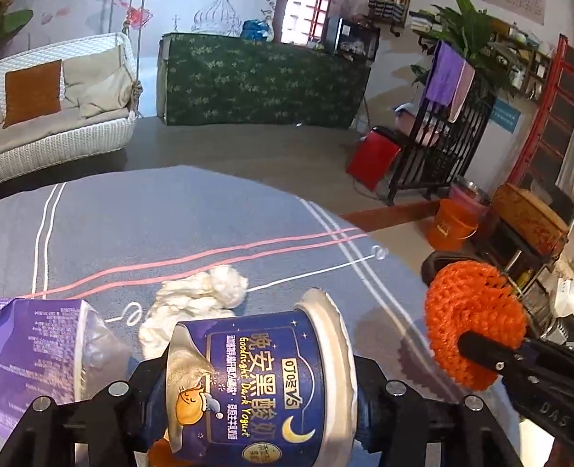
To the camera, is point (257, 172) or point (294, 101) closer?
point (257, 172)

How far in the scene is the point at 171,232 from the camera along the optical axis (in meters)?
0.259

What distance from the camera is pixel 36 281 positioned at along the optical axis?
173mm

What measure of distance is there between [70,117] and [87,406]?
1.382m

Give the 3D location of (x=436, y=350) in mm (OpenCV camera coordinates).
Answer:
(106, 77, 165)

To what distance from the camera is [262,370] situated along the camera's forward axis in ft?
0.261

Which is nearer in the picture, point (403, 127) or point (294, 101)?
point (403, 127)

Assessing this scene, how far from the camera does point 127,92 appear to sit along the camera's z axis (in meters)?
0.988

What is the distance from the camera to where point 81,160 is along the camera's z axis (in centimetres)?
105.0

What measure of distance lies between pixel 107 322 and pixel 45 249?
11.9 cm

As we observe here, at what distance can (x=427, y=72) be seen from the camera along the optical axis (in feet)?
5.214

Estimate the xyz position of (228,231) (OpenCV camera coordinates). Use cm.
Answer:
(-5.8, -0.2, 27.8)

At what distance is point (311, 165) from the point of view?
1.714 metres

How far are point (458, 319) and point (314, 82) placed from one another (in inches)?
98.51

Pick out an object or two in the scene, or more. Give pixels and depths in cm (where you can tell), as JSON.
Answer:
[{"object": "crushed purple-labelled plastic bottle", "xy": [23, 357]}, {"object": "crumpled white tissue", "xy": [203, 301], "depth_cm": 18.9}, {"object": "grey striped tablecloth", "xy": [175, 214], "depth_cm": 28.1}, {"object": "dark-blue paper yogurt cup", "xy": [257, 385], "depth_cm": 7.6}]

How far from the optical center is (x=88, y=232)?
23.2 cm

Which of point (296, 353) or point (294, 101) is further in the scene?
point (294, 101)

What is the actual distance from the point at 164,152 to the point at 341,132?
1.676m
